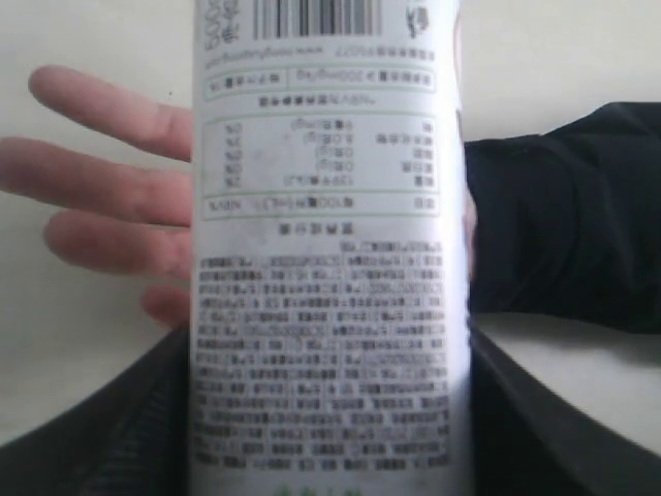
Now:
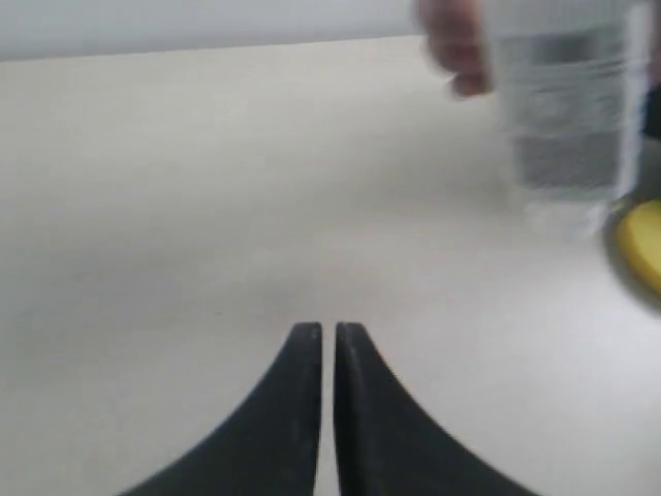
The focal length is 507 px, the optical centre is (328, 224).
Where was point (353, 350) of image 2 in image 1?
on the gripper
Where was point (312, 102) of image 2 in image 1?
out of view
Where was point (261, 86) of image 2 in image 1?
out of view
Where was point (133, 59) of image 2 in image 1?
out of view
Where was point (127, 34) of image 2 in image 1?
out of view
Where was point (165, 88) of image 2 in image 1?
out of view
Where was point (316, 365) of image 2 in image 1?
on the gripper
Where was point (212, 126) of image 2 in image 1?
out of view
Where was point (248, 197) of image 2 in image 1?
out of view
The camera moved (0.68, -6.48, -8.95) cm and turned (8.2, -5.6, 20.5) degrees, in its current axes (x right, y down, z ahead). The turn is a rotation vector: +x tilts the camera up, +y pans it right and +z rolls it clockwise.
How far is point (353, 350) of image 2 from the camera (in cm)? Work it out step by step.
Match in image 1: it moves with the camera, so can't triangulate
Estimated depth ≈ 10.0 cm
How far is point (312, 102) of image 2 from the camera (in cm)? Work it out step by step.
Match in image 1: out of view, so can't triangulate
Estimated depth ≈ 49.4 cm
